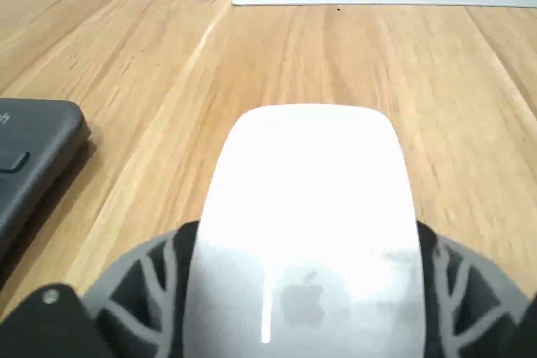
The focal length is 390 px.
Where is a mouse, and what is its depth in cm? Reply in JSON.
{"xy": [304, 317], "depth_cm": 8.9}
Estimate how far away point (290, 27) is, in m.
0.242
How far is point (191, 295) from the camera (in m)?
0.093
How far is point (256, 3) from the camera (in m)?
0.274
